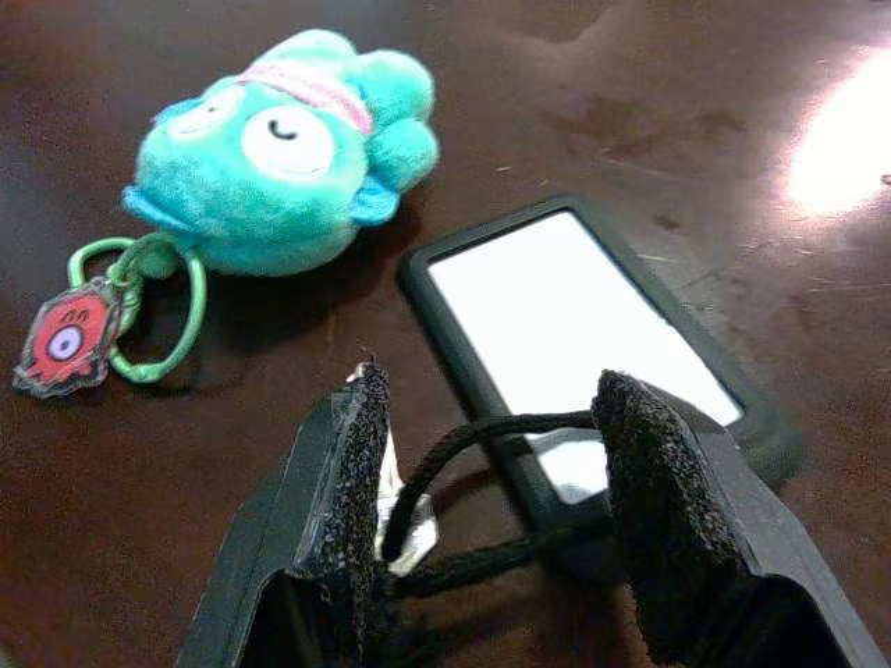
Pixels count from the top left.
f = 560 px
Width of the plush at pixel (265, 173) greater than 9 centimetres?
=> No
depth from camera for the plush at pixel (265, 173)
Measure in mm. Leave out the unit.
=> 142
